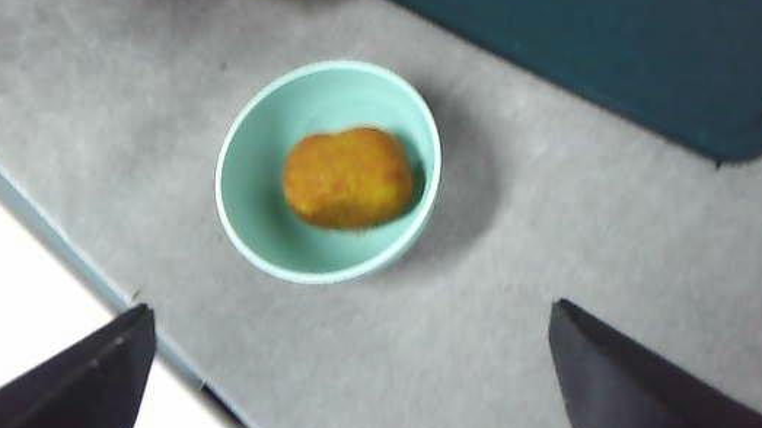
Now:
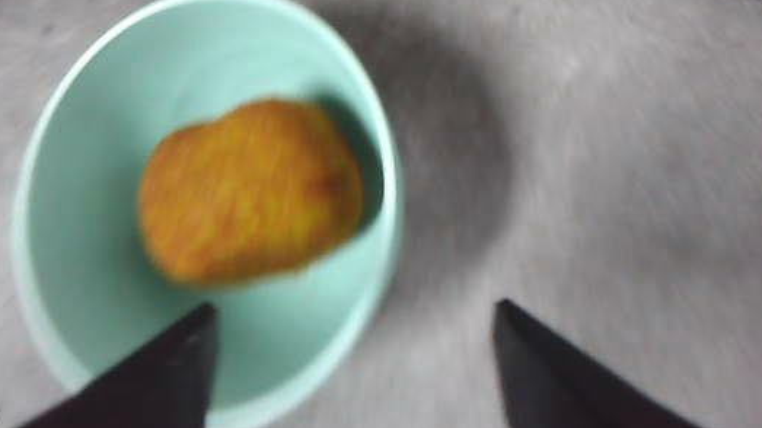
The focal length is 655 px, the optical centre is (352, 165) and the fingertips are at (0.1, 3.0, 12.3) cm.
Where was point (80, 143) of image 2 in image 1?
[256, 131]
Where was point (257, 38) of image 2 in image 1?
[370, 93]
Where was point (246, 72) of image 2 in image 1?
[355, 112]
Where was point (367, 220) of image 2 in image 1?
[410, 207]
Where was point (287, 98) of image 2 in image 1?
[380, 128]
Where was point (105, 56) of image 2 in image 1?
[286, 87]
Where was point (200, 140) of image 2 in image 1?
[328, 140]
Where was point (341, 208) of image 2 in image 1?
[401, 192]
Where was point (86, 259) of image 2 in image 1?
[244, 196]
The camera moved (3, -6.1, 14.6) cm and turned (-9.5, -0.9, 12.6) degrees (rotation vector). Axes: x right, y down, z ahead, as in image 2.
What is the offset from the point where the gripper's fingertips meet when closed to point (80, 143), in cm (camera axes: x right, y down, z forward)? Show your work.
Same point in image 1: (256, 131)
Lens distortion: small
Corrected for the turn = (256, 131) rotated by (9.5, 0.9, -12.6) degrees = (247, 43)
Parallax in x = 247 - 80 = 167 px
Pixels from centre = 247 - 352 = -105 px
Depth = (focal length × move right - pixels from centre × move ahead) / parallax = (655 × 3 - (-105) × 14.6) / 167 = (1965 - (-1533)) / 167 = 3498 / 167 = 20.9 cm
Right of the camera = (x - centre x) × depth / focal length = (80 - 352) × 20.9 / 655 = -8.7 cm
Down from the camera = (y - centre y) × depth / focal length = (143 - 165) × 20.9 / 655 = -0.7 cm
Offset = (right, down, depth) - fingertips = (-8.7, -0.7, 20.9) - (0.1, 3.0, 12.3) = (-8.8, -3.7, 8.6) cm
If I closed now, would that point be between the fingertips? no
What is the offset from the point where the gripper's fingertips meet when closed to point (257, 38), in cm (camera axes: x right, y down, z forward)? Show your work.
Same point in image 1: (370, 93)
Lens distortion: small
Corrected for the turn = (370, 93) rotated by (9.5, 0.9, -12.6) degrees = (352, -23)
Parallax in x = 352 - 257 = 95 px
Pixels from centre = 352 - 352 = 0 px
Depth = (focal length × move right - pixels from centre × move ahead) / parallax = (655 × 3 - 0 × 14.6) / 95 = (1965 - 0) / 95 = 1965 / 95 = 20.7 cm
Right of the camera = (x - centre x) × depth / focal length = (257 - 352) × 20.7 / 655 = -3.0 cm
Down from the camera = (y - centre y) × depth / focal length = (38 - 165) × 20.7 / 655 = -4.0 cm
Offset = (right, down, depth) - fingertips = (-3.0, -4.0, 20.7) - (0.1, 3.0, 12.3) = (-3.1, -7.0, 8.4) cm
If I closed now, would that point be between the fingertips? no
